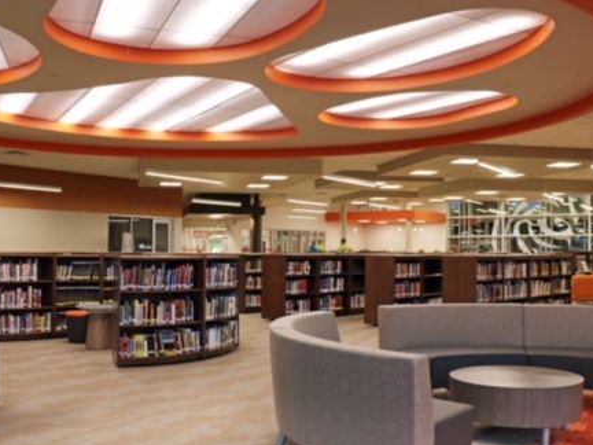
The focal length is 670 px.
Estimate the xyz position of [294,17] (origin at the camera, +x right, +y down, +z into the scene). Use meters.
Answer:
(-0.02, -1.85, 6.07)

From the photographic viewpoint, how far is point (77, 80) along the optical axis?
25.2 ft

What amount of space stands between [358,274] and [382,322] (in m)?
8.21

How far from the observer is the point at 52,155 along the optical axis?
44.2 feet

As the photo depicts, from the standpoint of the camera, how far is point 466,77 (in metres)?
7.60

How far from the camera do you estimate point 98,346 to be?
33.5 feet

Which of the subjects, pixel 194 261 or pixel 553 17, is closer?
pixel 553 17

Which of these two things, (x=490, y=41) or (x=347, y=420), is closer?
(x=347, y=420)

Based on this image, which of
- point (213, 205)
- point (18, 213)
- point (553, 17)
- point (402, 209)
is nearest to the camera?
point (553, 17)

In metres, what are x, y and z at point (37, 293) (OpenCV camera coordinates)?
(-4.45, 1.22, 11.39)

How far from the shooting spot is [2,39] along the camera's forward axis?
22.2 feet

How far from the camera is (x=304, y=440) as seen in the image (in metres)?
4.61

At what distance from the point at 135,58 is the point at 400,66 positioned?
3006 mm

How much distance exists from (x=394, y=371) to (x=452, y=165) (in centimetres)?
1106

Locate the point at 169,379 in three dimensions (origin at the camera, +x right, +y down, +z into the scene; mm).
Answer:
(-1525, 1886, 7996)

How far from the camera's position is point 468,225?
3394 centimetres

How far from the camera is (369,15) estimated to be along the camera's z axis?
5.57 meters

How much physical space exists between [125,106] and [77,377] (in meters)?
4.11

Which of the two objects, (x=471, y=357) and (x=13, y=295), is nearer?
(x=471, y=357)

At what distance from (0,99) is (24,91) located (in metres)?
1.86

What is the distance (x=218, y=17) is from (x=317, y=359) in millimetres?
3370

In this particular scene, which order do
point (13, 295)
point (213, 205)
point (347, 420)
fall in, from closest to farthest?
point (347, 420) < point (13, 295) < point (213, 205)

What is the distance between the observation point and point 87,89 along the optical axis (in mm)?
8894
